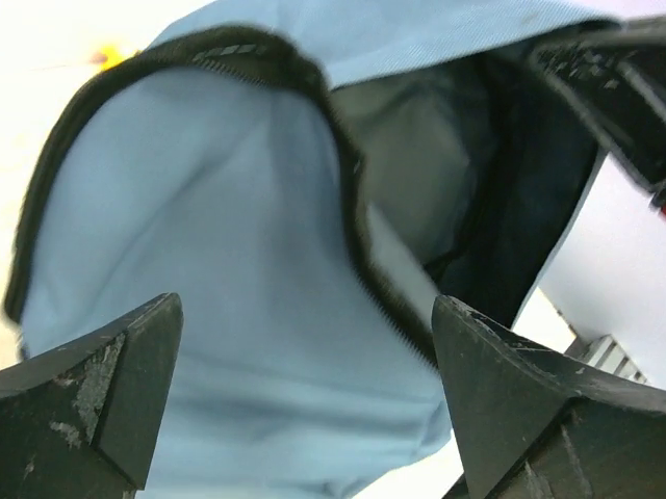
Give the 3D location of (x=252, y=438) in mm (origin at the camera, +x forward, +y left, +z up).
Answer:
(249, 46, -106)

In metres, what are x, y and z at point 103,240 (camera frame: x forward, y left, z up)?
(0.178, 0.094, 0.004)

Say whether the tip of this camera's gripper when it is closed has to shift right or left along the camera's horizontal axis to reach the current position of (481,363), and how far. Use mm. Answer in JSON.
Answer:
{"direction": "right", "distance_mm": 45}

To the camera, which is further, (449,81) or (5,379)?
(449,81)

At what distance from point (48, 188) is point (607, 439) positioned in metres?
0.184

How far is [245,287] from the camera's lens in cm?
21.2

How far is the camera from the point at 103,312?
0.197m

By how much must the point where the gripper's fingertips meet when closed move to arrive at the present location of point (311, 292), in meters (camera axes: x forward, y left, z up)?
(0.074, 0.001, -0.002)

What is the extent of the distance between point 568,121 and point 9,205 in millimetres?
516

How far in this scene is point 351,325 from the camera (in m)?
0.240

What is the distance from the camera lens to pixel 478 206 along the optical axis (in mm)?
300

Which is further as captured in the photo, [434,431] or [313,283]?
[434,431]

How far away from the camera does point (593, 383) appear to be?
8.0 cm

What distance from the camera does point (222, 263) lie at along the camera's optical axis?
202 mm

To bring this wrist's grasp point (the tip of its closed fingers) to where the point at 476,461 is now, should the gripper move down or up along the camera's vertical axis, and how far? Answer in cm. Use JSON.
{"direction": "down", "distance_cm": 3.3}

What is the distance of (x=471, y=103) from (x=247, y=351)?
19.2 centimetres

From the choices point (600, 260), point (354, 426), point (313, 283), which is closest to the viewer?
point (313, 283)

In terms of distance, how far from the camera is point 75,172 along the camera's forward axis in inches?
6.28

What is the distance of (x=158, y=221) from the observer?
18.3 cm

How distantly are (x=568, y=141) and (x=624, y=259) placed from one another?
0.605 m

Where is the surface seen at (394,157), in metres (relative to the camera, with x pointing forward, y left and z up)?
(0.257, -0.034, 0.052)

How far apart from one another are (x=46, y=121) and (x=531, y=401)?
23.95 inches

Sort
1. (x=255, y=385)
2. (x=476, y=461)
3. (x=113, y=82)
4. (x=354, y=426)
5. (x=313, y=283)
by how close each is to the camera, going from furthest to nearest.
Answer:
(x=354, y=426) → (x=255, y=385) → (x=313, y=283) → (x=113, y=82) → (x=476, y=461)

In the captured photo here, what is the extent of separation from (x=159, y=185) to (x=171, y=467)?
157 mm

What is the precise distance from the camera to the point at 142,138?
159 mm

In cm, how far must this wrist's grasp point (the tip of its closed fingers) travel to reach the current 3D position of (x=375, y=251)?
3.9
